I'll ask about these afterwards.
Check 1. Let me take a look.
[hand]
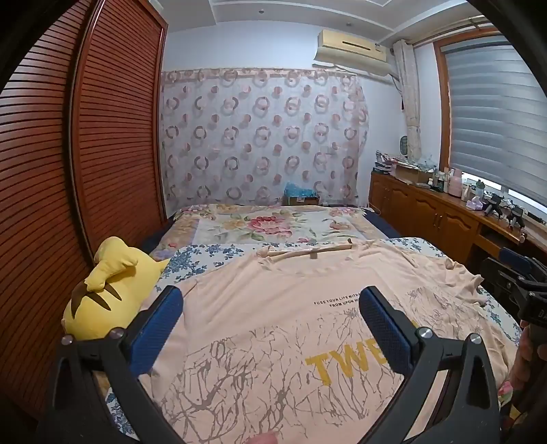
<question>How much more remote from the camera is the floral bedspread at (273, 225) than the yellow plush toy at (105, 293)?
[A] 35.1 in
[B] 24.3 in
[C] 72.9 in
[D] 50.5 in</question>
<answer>[A] 35.1 in</answer>
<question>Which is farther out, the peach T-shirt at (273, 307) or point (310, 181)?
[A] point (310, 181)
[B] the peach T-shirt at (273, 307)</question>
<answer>[A] point (310, 181)</answer>
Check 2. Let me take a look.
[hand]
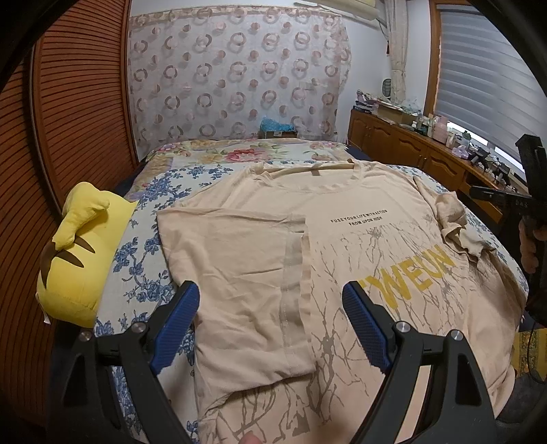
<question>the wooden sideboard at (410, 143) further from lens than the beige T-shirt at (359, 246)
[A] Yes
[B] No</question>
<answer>[A] Yes</answer>
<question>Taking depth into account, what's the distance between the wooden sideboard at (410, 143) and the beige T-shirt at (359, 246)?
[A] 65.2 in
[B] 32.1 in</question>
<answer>[A] 65.2 in</answer>
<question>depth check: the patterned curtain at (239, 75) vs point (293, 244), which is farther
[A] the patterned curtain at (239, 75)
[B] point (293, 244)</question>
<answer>[A] the patterned curtain at (239, 75)</answer>
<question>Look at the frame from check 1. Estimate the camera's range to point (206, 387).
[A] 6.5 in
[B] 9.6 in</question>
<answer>[A] 6.5 in</answer>
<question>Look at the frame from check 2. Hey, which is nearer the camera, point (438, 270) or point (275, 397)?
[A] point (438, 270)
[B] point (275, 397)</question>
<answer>[B] point (275, 397)</answer>
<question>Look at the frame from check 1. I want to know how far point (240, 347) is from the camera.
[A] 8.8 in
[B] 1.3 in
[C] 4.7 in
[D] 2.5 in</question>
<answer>[A] 8.8 in</answer>
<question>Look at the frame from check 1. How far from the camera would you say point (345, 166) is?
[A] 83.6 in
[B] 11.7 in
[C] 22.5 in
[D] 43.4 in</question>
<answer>[A] 83.6 in</answer>
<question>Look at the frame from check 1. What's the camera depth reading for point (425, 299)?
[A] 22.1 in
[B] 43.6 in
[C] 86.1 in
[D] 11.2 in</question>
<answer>[D] 11.2 in</answer>
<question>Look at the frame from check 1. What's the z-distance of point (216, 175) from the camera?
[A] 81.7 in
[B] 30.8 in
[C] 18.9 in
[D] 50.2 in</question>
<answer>[A] 81.7 in</answer>
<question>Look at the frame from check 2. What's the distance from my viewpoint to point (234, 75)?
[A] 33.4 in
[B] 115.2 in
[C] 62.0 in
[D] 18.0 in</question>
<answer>[C] 62.0 in</answer>
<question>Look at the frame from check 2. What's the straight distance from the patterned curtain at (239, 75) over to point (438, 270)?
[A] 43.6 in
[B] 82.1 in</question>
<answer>[B] 82.1 in</answer>
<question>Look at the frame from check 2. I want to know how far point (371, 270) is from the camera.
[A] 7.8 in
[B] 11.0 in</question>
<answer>[A] 7.8 in</answer>
